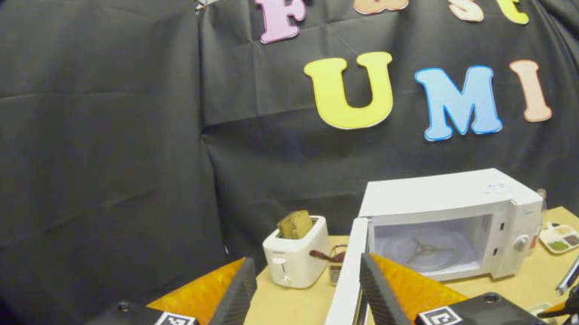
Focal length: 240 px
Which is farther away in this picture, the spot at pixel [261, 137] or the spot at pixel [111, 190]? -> spot at pixel [261, 137]
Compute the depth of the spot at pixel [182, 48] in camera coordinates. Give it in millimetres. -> 895
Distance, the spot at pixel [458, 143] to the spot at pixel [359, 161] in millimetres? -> 423
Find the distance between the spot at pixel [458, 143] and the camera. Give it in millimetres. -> 777
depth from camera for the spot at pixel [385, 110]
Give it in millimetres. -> 848
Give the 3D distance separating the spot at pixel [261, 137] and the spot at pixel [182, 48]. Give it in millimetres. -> 607
